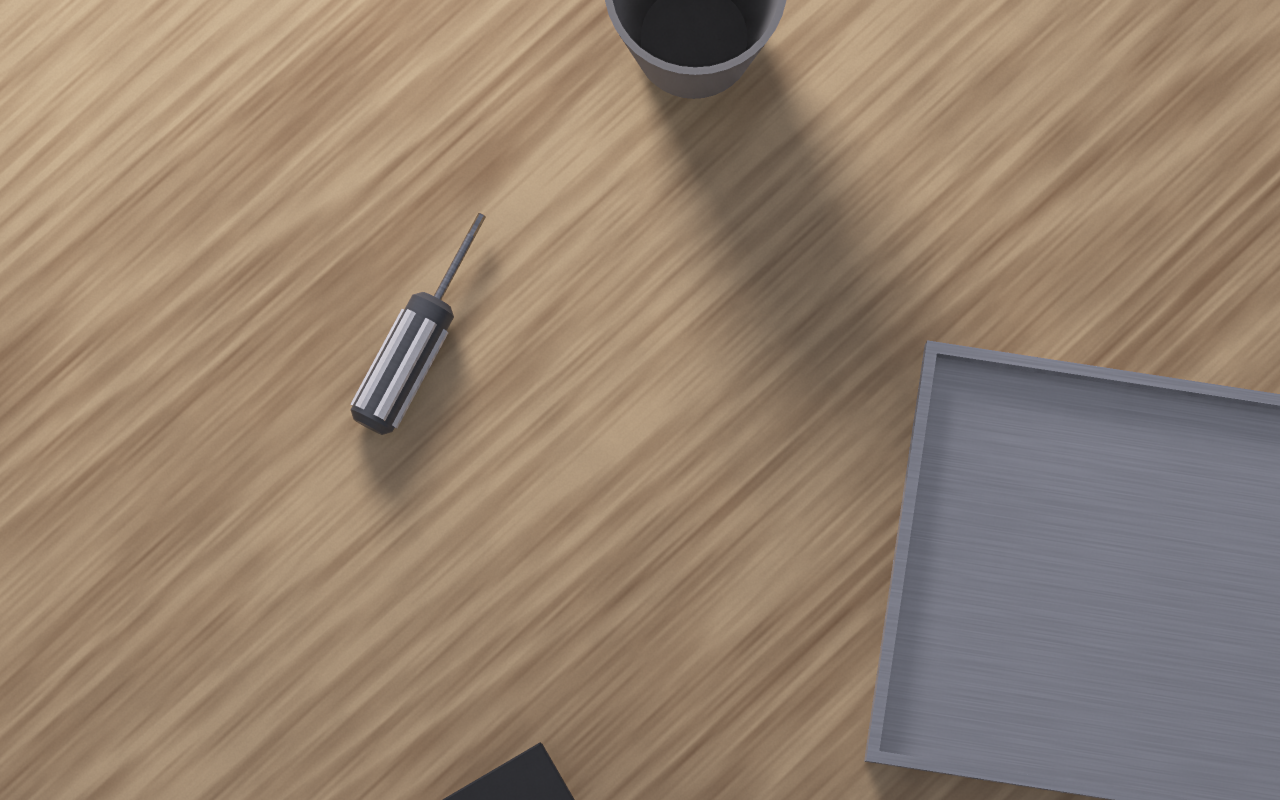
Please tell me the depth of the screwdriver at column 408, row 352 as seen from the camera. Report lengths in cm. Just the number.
127
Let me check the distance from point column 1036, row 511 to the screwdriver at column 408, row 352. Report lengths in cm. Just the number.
27
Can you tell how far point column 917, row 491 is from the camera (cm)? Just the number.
128
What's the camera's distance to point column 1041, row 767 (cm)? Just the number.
126
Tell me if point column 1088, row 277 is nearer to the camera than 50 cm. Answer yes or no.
no
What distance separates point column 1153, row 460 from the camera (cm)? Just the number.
128
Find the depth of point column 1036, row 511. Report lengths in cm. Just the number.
128
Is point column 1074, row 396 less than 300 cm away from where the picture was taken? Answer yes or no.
yes
